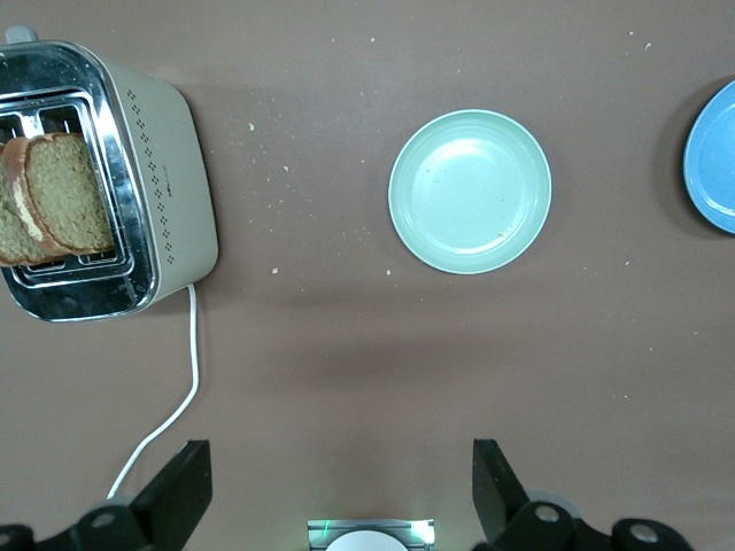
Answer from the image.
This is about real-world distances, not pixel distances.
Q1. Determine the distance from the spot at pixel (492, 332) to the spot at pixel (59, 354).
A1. Around 0.614 m, point to point.

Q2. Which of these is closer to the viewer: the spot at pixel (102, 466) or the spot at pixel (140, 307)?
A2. The spot at pixel (140, 307), it seems.

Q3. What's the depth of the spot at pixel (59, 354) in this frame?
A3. Close to 0.633 m.

